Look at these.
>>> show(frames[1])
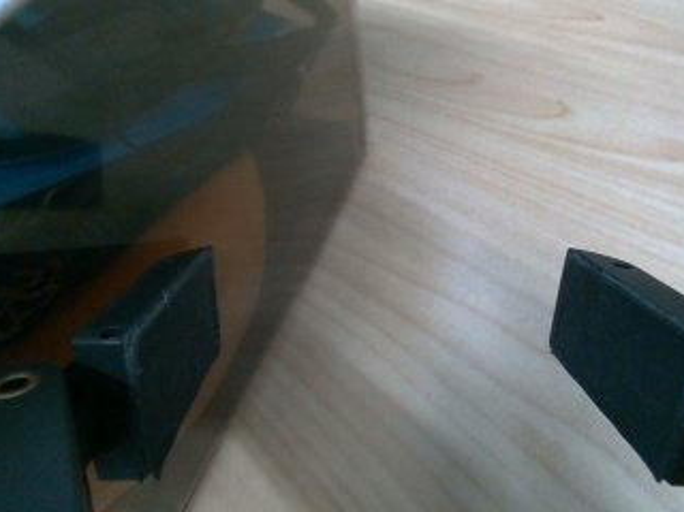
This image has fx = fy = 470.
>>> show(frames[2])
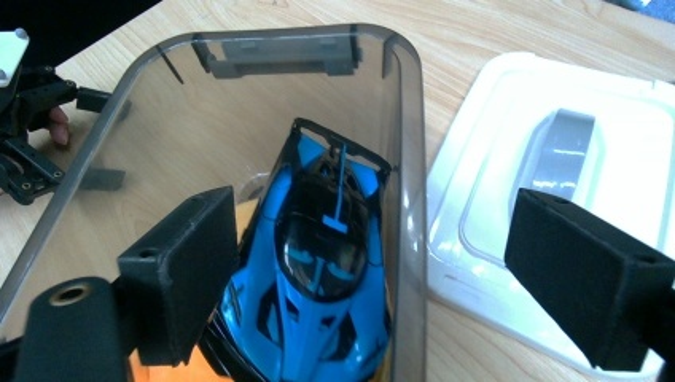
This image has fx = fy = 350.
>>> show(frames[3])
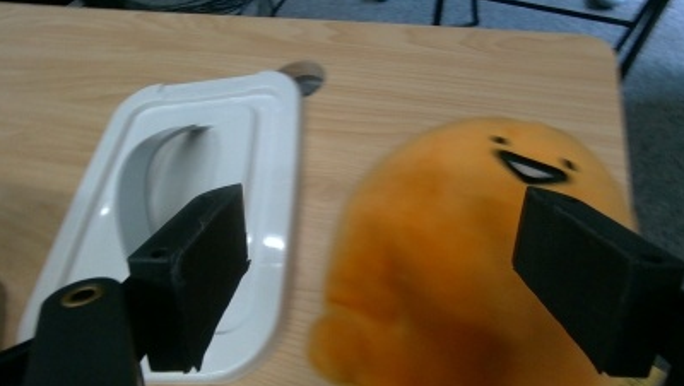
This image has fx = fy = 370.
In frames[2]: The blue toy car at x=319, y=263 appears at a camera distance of 141 mm.
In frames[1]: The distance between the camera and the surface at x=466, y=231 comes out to 165 mm.
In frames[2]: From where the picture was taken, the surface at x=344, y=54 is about 194 mm away.
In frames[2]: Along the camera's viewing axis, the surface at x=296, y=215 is 150 mm out.
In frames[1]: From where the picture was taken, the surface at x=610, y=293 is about 82 mm away.
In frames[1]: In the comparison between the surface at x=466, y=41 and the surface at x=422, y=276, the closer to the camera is the surface at x=422, y=276.
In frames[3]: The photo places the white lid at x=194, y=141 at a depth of 300 mm.
